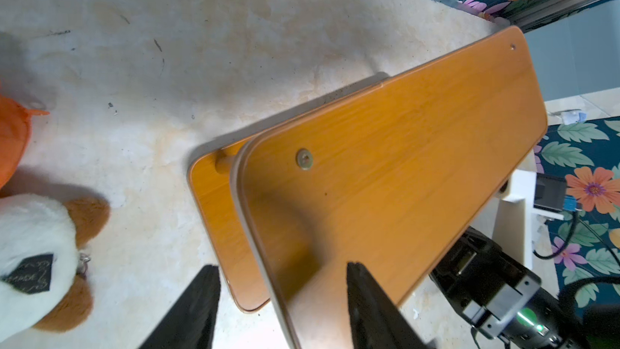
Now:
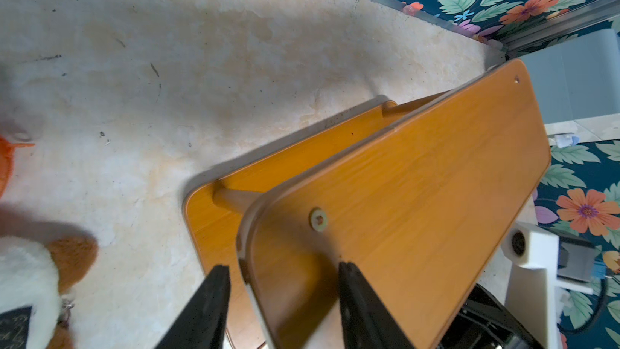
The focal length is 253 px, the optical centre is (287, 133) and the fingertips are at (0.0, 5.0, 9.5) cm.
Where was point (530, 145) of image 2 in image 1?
[525, 110]
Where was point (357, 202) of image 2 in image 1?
[342, 148]
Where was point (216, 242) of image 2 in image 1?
[219, 208]
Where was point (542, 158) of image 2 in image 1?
[537, 124]
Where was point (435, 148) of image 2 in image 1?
[423, 105]
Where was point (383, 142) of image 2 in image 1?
[369, 95]
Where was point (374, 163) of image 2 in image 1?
[360, 114]
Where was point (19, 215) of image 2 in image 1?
[38, 177]
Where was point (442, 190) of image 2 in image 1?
[429, 145]
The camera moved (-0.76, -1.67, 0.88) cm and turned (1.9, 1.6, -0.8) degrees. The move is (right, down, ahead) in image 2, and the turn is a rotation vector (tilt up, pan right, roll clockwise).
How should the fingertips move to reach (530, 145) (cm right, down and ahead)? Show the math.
In image 1: (525, 110)
Lens distortion: small, but non-square pixels can throw off triangulation
Depth by eye: about 21.0 cm
Right of the camera = (x - centre x) * depth / focal length = (530 - 287) * 21.0 / 253 = 20.2 cm
Down from the camera = (y - centre y) * depth / focal length = (145 - 133) * 21.0 / 253 = 1.0 cm
Offset = (right, down, depth) - fingertips = (20.2, 1.0, 21.0) - (0.0, 5.0, 9.5) = (20.2, -4.0, 11.5) cm
Between the fingers? no
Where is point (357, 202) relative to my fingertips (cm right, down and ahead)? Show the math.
In image 1: (342, 148)
Lens distortion: small
Corrected for the turn = (342, 148) rotated by (-1.9, -1.6, 0.8) degrees = (335, 157)
Disparity in y = 157 - 202 = -45 px
Pixels from centre = 157 - 133 = 24 px
Depth = (focal length * move down - pixels from centre * move ahead) / disparity = (253 * (-1.67) - 24 * 0.88) / (-45) = (-422.51 - 21.12) / (-45) = -443.63 / (-45) = 9.9 cm
Right of the camera = (x - centre x) * depth / focal length = (357 - 287) * 9.9 / 253 = 2.7 cm
Down from the camera = (y - centre y) * depth / focal length = (202 - 133) * 9.9 / 253 = 2.7 cm
Offset = (right, down, depth) - fingertips = (2.7, 2.7, 9.9) - (0.0, 5.0, 9.5) = (2.7, -2.3, 0.4) cm
Between the fingers? no
